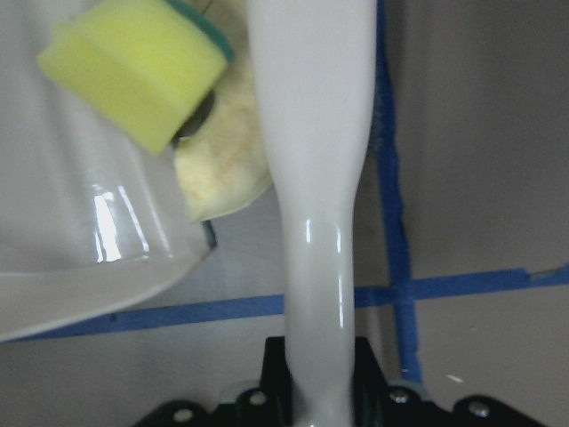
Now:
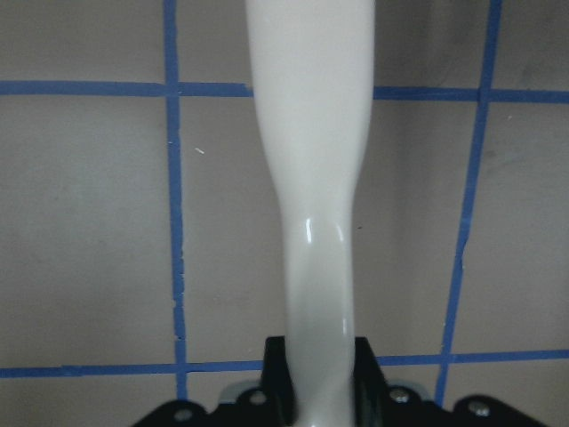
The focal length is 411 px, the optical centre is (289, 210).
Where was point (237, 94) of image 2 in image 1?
[519, 282]
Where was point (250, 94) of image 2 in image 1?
[541, 279]
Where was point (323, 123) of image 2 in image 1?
moved
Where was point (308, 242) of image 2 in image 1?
moved
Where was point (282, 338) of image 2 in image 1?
on the gripper
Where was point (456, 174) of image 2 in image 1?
out of view
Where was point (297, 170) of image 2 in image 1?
moved
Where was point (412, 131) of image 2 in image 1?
out of view
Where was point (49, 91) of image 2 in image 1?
[218, 313]
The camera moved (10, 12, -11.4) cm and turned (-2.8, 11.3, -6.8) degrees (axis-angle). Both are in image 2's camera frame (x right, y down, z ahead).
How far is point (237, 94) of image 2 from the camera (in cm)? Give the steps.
Same point in image 1: (519, 282)
Lens distortion: small
Without the rotation = (519, 282) rotated by (2.8, -11.3, 6.8) degrees = (413, 276)
Shift in y = 276 − 94 = 182 px
Pixels from centre = 276 − 210 = 66 px
Depth = (focal length × move down − pixels from centre × move ahead) ÷ shift = (411 × 12 − 66 × (-11.4)) ÷ 182 = (4932 − (-752.4)) ÷ 182 = 5684.4 ÷ 182 = 31.2 cm
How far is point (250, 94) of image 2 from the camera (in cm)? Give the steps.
Same point in image 1: (541, 279)
Lens distortion: small
Without the rotation = (541, 279) rotated by (2.8, -11.3, 6.8) degrees = (432, 275)
Shift in x = 432 − 250 = 182 px
Pixels from centre = 432 − 289 = 143 px
Depth = (focal length × move right − pixels from centre × move ahead) ÷ shift = (411 × 10 − 143 × (-11.4)) ÷ 182 = (4110 − (-1630.2)) ÷ 182 = 5740.2 ÷ 182 = 31.5 cm
